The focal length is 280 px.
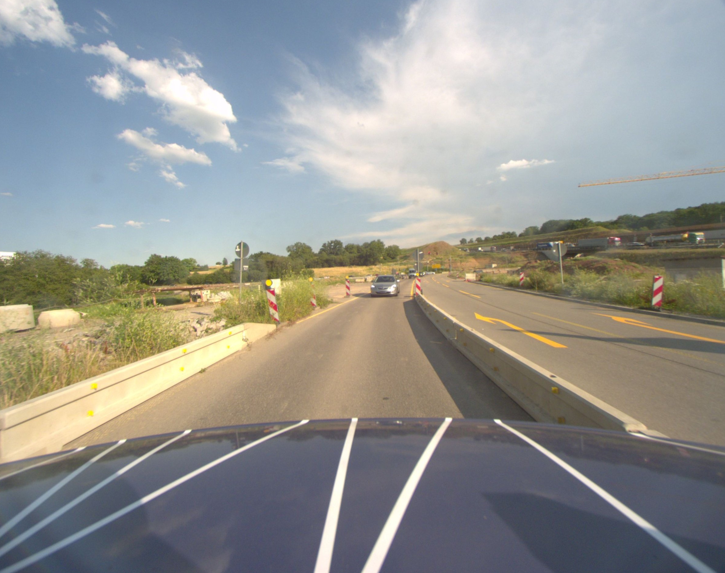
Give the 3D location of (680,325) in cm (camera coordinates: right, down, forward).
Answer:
(921, 111, 837)

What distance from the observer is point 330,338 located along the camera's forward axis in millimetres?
7426

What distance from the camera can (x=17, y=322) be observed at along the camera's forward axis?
1002 cm

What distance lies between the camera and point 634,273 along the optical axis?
53.3 m

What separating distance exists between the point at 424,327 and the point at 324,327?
3165 millimetres

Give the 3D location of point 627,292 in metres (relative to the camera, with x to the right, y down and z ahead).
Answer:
(10.59, 0.22, 11.47)

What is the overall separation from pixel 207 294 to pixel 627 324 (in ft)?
73.7

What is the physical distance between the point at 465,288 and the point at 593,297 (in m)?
13.1

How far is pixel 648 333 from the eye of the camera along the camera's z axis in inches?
288

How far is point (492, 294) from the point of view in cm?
1926

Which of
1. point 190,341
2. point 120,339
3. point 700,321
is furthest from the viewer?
point 700,321

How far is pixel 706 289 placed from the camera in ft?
36.0

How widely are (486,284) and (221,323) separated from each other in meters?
27.9

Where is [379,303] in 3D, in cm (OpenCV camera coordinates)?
(92, 94, 1579)

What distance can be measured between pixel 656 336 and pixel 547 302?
7711 millimetres

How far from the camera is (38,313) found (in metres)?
12.4

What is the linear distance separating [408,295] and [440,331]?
12459 millimetres

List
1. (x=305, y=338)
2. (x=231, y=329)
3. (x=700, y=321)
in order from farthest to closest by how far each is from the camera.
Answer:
(x=700, y=321) → (x=305, y=338) → (x=231, y=329)

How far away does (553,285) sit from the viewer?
61.5ft

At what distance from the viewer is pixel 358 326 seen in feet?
29.8

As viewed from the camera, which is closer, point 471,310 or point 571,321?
point 571,321

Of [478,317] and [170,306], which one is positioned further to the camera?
[170,306]

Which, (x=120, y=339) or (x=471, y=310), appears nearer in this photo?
(x=120, y=339)
